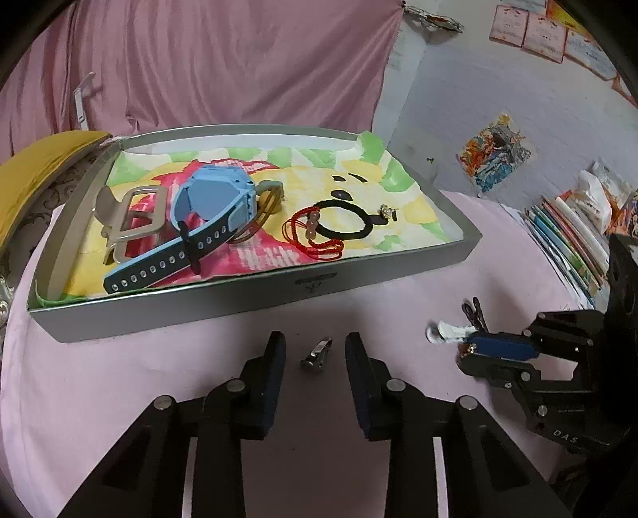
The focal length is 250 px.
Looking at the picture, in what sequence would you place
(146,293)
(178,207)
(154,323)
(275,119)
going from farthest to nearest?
(275,119)
(178,207)
(154,323)
(146,293)

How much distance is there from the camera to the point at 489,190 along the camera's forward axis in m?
0.815

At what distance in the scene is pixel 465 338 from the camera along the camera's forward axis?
0.150 meters

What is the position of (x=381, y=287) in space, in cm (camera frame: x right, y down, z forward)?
(4.7, 0.7, 16.9)

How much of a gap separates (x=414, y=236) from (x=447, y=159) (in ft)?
3.649

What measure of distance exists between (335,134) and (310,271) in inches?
11.51

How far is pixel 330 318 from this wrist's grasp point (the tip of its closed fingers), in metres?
0.019

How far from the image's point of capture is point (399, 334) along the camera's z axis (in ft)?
0.484

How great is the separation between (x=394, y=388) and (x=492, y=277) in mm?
227

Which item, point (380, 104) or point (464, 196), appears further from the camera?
point (380, 104)

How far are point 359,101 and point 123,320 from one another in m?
1.406

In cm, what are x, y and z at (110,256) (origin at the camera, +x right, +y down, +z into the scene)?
(-13.7, -1.4, 12.1)

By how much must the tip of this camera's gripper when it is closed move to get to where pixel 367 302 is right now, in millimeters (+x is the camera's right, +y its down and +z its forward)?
(35, -19, 27)

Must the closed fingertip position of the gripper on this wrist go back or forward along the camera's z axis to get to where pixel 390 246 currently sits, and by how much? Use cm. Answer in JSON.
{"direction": "forward", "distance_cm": 6.4}

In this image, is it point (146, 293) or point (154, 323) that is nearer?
point (146, 293)

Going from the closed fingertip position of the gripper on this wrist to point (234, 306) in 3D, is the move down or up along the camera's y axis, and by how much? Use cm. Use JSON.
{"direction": "up", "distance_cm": 2.0}

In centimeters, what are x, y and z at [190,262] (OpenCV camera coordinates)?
(-6.5, -0.8, 11.7)

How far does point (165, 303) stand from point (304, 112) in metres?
1.275

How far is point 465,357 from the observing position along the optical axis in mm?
135

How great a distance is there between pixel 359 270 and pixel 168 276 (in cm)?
10.6

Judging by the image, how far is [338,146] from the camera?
0.326 metres

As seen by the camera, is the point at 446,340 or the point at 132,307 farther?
the point at 446,340

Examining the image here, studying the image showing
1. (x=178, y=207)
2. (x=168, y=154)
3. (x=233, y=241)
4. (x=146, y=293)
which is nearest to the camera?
(x=146, y=293)

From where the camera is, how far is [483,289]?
8.00 inches

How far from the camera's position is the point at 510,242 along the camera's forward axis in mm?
302

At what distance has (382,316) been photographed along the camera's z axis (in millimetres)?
154

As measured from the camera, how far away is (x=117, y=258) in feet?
0.363
